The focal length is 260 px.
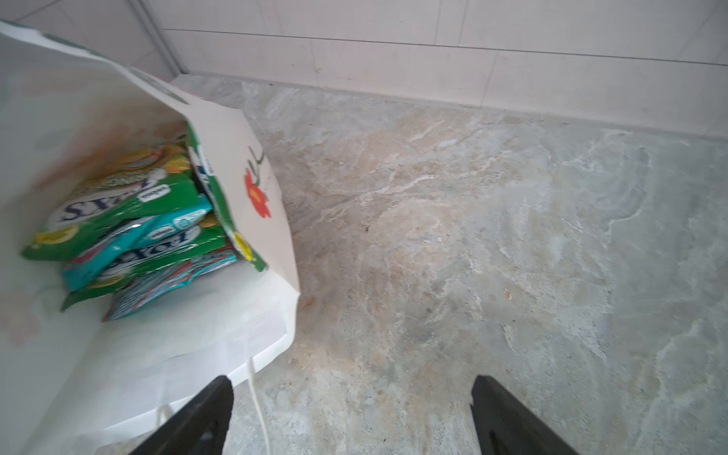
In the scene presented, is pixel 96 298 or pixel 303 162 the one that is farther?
pixel 303 162

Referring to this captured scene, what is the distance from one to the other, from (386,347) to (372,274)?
79mm

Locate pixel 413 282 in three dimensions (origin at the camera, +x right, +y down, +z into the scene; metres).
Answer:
(0.073, 0.041, 0.298)

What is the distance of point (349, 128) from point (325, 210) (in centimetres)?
17.3

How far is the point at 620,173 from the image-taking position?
340mm

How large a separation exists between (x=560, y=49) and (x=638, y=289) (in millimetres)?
314

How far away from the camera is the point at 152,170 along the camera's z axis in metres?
0.243

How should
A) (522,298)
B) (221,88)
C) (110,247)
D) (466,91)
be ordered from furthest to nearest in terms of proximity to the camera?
1. (221,88)
2. (466,91)
3. (522,298)
4. (110,247)

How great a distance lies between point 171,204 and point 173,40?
61.9cm

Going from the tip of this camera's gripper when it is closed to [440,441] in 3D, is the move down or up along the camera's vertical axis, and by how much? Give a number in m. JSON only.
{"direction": "down", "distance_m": 0.111}

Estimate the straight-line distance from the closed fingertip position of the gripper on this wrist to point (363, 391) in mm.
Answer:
177

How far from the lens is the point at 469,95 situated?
1.477 feet

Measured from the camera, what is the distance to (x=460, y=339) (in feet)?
0.861

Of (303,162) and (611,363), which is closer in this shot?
(611,363)

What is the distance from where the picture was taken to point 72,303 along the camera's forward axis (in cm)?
22.5

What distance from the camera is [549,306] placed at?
268mm

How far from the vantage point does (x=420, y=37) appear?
41.3cm

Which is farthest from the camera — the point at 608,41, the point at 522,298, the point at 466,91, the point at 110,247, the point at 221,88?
the point at 221,88

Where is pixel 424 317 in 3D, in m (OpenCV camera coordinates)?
(0.080, 0.074, 0.277)

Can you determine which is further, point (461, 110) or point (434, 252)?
point (461, 110)

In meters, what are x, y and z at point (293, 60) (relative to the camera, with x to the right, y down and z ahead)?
(-0.120, -0.360, 0.532)

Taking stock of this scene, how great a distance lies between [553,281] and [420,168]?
0.213 meters

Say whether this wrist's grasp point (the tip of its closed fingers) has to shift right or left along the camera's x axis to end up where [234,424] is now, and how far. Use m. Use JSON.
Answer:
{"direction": "left", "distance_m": 0.111}

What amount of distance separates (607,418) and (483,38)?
0.460 metres

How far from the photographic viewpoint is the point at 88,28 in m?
0.514

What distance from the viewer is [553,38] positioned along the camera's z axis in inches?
13.93

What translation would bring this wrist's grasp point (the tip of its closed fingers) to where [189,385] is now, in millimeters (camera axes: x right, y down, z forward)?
(-119, 47, 96)
